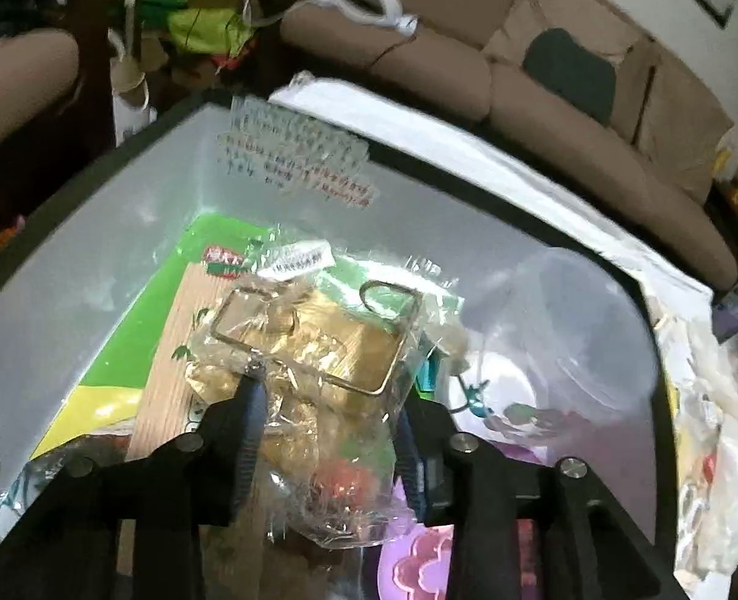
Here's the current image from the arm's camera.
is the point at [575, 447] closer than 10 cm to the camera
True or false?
false

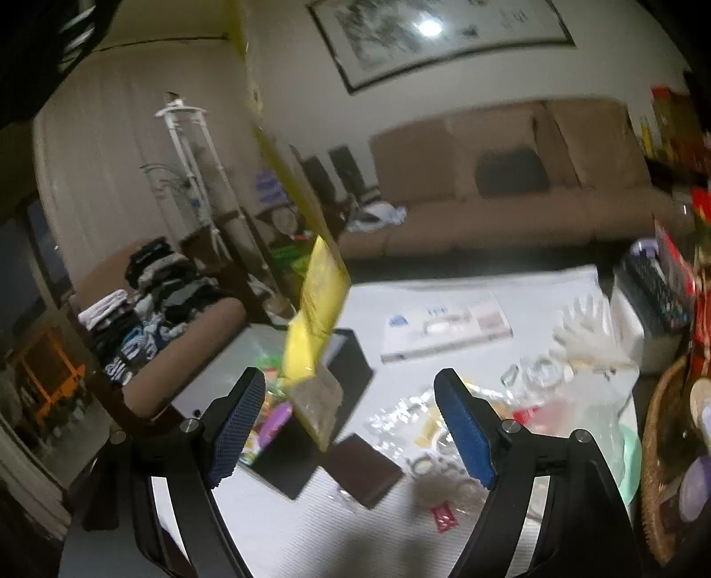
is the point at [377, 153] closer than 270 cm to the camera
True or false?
true

